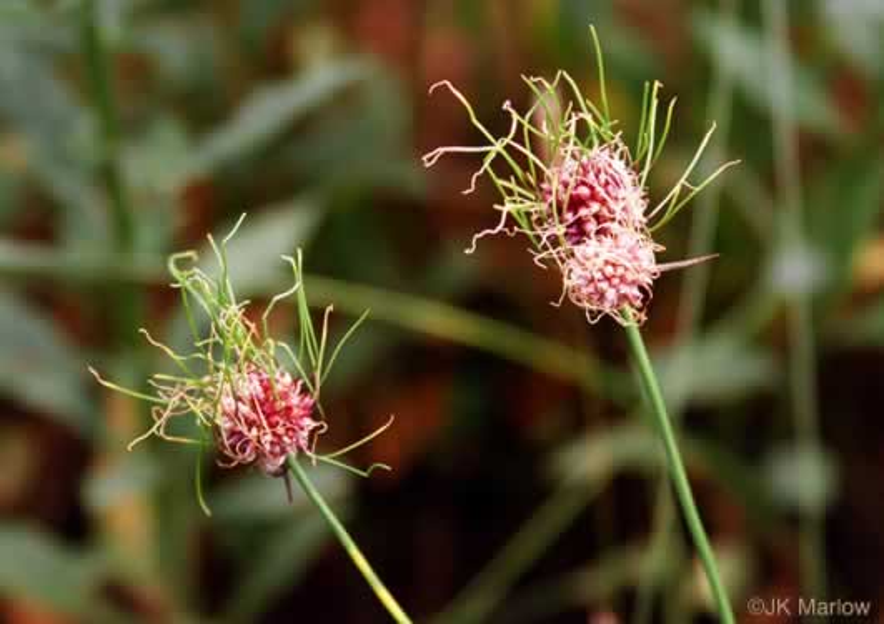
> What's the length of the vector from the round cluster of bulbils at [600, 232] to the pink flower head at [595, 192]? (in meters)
I get 0.008 meters.
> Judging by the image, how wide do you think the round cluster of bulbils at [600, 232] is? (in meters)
Maybe 0.018 meters.
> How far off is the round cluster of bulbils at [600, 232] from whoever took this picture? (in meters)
About 0.384 meters from the camera.
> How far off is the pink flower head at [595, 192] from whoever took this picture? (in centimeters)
Its depth is about 38.5 centimeters.
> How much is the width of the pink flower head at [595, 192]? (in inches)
0.7 inches or so.
